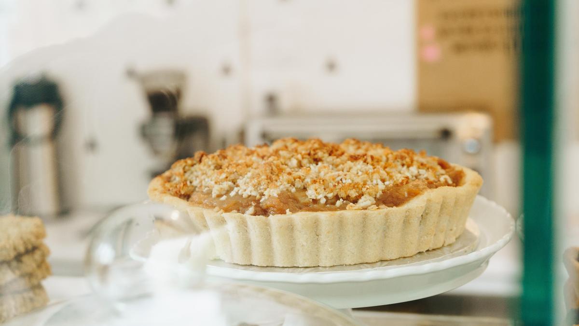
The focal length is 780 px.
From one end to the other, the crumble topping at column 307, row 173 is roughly 24.1 centimeters.
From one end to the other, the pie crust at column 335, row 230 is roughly 24.1 centimeters.
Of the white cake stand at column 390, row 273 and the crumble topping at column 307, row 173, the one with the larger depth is the crumble topping.
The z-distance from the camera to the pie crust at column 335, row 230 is 59.4 centimeters.
